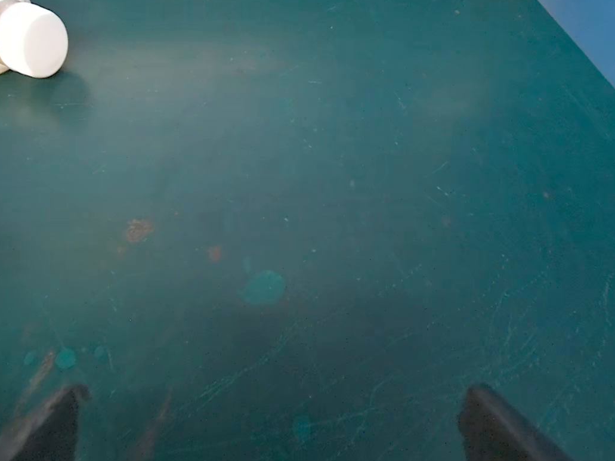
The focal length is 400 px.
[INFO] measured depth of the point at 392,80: 284 mm.
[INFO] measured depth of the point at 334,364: 178 mm.
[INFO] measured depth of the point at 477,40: 321 mm.
